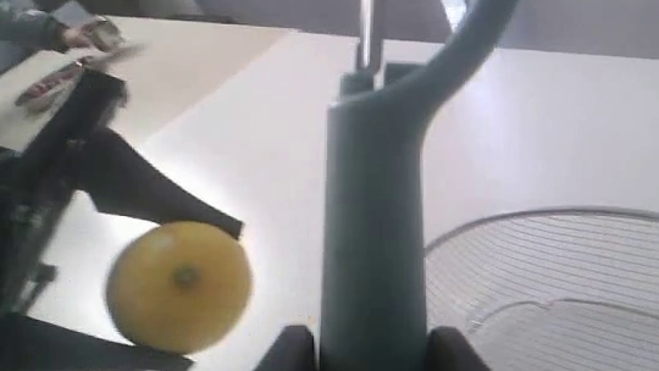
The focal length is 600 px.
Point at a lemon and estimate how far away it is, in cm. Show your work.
Pixel: (178, 283)
Edges: (112, 268), (246, 303)
Apparent span = sqrt((246 - 112)**2 + (303 - 268)**2) = 138 px
True span ~ 5.2 cm
Distance = focal length * true span / apparent span = 600 * 5.2 / 138 = 22.6 cm
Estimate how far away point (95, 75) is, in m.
0.267
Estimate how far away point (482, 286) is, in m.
0.494
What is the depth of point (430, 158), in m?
0.673
